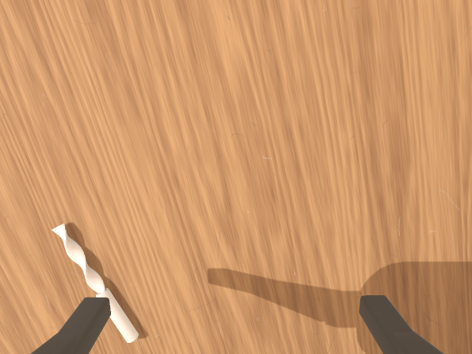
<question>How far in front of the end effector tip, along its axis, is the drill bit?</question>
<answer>About 3.6 centimetres along the axis.</answer>
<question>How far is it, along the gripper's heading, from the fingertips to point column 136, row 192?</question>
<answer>4.0 centimetres.</answer>
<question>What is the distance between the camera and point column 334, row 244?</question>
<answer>15.0 centimetres, roughly.</answer>
